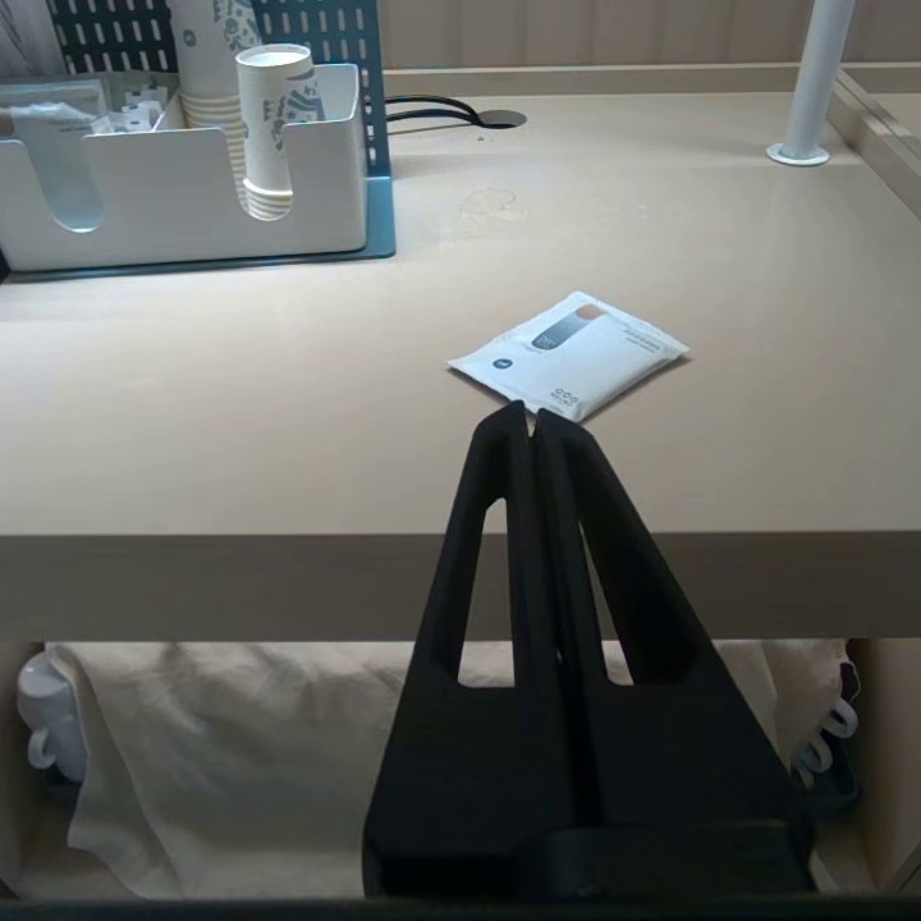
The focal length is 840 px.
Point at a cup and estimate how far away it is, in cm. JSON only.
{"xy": [273, 65], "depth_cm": 56.3}
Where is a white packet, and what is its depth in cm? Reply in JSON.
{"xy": [586, 349], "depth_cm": 53.4}
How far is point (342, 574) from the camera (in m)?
0.45
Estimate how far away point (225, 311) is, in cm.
59.4
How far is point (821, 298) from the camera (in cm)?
58.5
